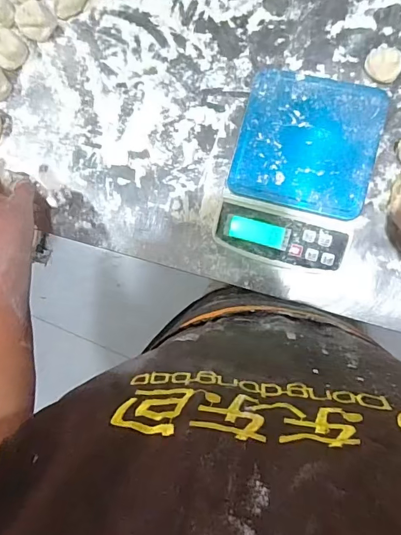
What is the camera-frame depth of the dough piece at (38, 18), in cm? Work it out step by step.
Edge pixels: (17, 7), (51, 35)
True size parallel to the image plane ≈ 6.0 cm
Size in pixels = sqrt((51 - 17)^2 + (35 - 7)^2) = 44 px
Focal length ≈ 420 px
Distance from the camera = focal length * true size / size in pixels = 420 * 6.0 / 44 = 57.3 cm
